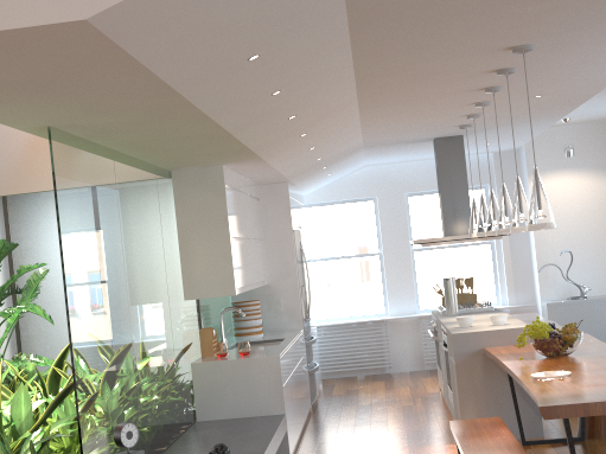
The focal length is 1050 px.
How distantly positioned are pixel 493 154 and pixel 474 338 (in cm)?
515

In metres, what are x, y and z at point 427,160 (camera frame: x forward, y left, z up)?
(12.83, -1.50, 0.80)

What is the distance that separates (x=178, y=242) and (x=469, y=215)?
134 inches

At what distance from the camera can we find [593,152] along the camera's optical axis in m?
12.2

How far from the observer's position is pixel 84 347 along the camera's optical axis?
202 inches

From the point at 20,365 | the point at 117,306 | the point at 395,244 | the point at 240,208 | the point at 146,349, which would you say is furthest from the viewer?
the point at 395,244

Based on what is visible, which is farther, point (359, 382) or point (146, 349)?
point (359, 382)

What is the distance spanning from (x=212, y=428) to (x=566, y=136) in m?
6.47

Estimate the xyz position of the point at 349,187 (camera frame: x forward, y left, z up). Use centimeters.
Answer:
(1289, -56, 48)

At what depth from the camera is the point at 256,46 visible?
4293 millimetres

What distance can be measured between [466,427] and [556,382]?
86 cm

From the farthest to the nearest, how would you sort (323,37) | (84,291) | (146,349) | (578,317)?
(578,317)
(146,349)
(84,291)
(323,37)

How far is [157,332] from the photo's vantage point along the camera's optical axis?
6.84 meters

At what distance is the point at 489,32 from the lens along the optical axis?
523 centimetres

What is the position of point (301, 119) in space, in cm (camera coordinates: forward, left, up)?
(674, 1, 69)

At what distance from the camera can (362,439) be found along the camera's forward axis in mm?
8509

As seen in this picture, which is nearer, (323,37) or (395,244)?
(323,37)

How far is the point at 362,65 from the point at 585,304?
6789 mm

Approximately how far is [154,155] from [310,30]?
8.34 feet

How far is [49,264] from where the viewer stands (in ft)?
28.2

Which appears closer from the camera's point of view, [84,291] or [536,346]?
[84,291]

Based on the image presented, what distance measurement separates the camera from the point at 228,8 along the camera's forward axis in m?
3.58

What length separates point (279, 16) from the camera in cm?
399
